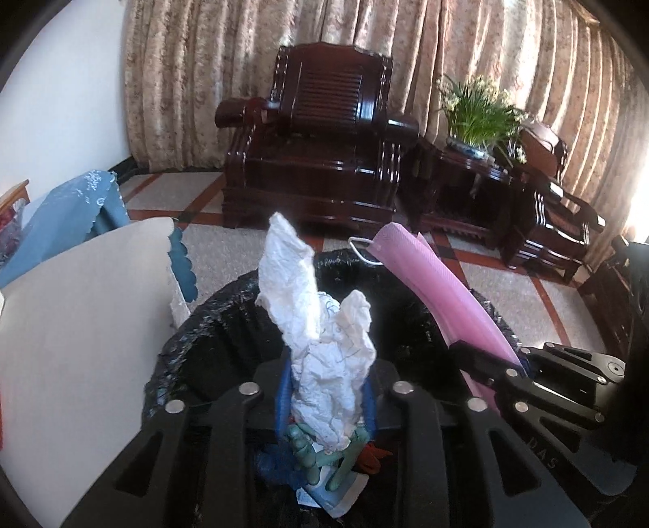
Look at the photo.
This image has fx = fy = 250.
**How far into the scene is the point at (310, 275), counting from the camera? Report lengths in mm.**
About 116 millimeters from the camera.

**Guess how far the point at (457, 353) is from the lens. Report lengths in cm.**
I'd estimate 13.3 centimeters.

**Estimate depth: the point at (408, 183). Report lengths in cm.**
About 144.8 centimeters.

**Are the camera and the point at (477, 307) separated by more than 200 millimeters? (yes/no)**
no

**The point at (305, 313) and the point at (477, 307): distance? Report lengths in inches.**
It's about 4.2 inches.

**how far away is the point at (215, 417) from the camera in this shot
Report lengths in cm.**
The point at (215, 417) sits about 6.3 centimeters away.

